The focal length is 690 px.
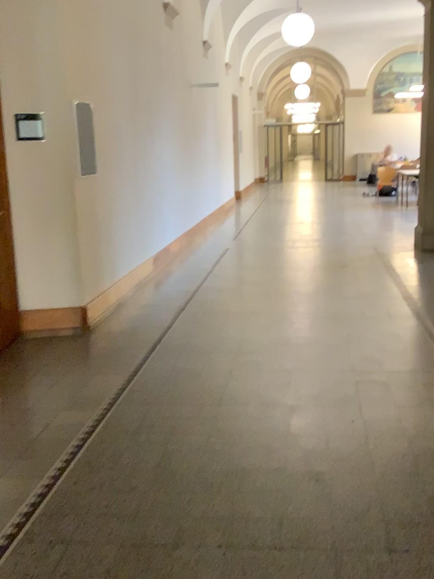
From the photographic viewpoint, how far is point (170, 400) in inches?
159

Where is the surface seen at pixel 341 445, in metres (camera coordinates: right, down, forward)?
(0.62, 0.77, 3.38)

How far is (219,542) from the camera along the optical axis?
2.62 meters

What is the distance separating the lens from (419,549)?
2.53m

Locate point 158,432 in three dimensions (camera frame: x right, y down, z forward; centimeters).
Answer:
(-31, 75, 362)

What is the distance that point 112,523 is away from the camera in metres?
2.79

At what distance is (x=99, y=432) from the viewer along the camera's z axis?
3.66 m

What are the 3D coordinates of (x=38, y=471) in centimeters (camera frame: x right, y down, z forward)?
(-84, 86, 331)

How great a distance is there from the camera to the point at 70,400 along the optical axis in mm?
4165

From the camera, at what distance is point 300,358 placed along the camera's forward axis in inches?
181

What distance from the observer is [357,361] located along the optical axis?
4.52 metres

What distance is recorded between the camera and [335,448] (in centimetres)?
336
